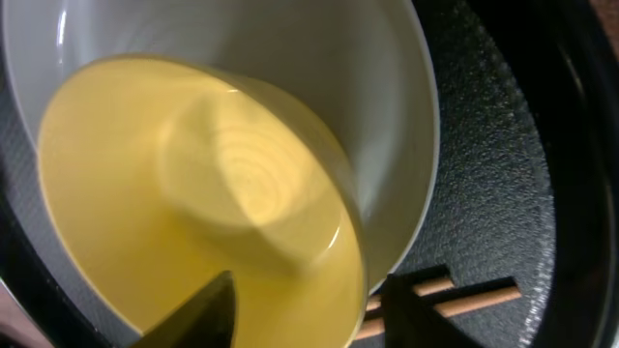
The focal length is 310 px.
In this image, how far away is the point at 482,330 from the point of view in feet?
0.44

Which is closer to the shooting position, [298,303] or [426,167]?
[426,167]

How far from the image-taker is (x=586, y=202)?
9.5 cm

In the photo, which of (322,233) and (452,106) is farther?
(322,233)

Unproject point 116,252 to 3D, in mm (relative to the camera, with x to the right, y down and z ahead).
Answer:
(-85, 36, 139)

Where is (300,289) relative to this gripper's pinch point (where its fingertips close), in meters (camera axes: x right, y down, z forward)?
(-0.003, 0.019, 0.050)

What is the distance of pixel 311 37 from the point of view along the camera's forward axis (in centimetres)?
11.3

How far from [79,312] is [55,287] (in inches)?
1.10

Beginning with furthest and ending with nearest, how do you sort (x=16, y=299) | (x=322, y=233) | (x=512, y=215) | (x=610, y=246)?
(x=16, y=299) → (x=322, y=233) → (x=512, y=215) → (x=610, y=246)

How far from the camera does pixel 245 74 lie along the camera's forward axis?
126 mm

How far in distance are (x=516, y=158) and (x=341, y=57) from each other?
6.9 centimetres

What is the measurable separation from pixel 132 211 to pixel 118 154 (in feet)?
0.09

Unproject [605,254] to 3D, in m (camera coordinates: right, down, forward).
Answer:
(0.091, 0.025, 0.095)

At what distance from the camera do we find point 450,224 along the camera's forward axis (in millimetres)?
122

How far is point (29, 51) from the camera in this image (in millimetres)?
157

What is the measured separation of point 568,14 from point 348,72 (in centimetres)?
6.1

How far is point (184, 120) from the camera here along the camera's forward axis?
0.458ft

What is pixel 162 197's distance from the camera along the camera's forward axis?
6.21 inches

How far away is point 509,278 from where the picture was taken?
122 millimetres

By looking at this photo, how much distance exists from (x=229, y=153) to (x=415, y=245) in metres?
0.09

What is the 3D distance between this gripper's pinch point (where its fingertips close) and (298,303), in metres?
0.05

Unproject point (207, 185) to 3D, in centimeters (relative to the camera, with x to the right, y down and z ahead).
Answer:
(-4.8, 0.6, 15.2)

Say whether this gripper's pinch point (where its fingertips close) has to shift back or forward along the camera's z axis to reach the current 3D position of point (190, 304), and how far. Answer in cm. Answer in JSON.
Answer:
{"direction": "back", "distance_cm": 2.4}

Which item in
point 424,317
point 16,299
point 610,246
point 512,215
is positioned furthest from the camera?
point 16,299

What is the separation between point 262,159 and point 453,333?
0.321 feet

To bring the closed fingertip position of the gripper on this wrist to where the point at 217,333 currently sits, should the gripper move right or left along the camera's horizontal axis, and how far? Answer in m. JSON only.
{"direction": "left", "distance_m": 0.022}

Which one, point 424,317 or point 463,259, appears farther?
point 463,259
